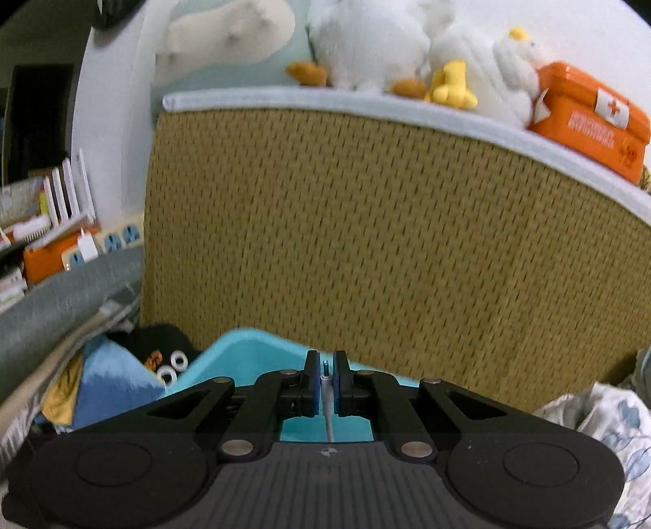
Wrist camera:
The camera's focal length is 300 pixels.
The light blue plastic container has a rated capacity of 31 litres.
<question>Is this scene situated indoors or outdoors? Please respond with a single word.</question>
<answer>Indoors</answer>
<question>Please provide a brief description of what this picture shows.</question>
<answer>A black gripper points towards a light blue plastic container in front of a tan woven panel, with plush toys and an orange box above and assorted household items to the left.</answer>
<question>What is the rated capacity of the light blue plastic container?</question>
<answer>31 litres</answer>
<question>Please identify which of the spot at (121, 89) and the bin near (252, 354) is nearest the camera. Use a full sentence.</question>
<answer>From the camera's viewpoint, the closer of the spot at (121, 89) and the bin near (252, 354) is the bin near (252, 354).</answer>
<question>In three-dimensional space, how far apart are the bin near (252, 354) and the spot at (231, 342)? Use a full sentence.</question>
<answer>The estimated distance from the spot at (231, 342) to the bin near (252, 354) is 1.2 in.</answer>
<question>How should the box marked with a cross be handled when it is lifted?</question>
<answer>It should be held firmly and kept level so that its contents do not shift or spill.</answer>
